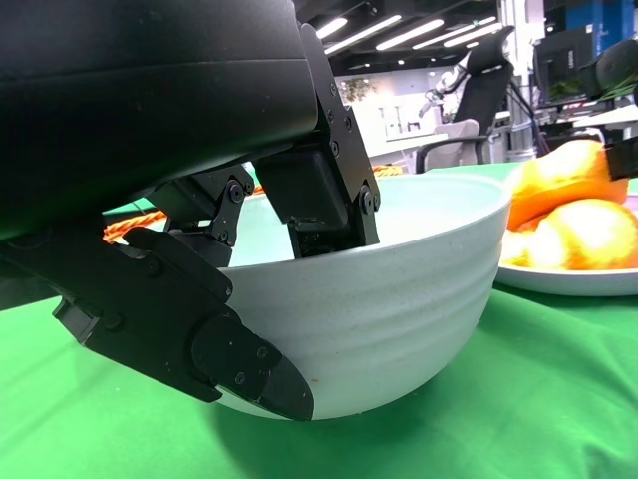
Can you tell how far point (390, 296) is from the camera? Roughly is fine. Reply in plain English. Point (390, 296) lies at roughly 4 in from the camera.
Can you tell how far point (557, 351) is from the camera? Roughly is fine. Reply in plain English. Point (557, 351) lies at roughly 8 in from the camera.
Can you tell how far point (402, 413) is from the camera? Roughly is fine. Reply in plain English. Point (402, 413) lies at roughly 7 in from the camera.
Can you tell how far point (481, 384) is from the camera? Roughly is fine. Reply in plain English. Point (481, 384) lies at roughly 8 in from the camera.
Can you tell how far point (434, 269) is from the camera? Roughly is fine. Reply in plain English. Point (434, 269) lies at roughly 4 in from the camera.
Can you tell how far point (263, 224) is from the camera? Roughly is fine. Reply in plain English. Point (263, 224) lies at roughly 10 in from the camera.
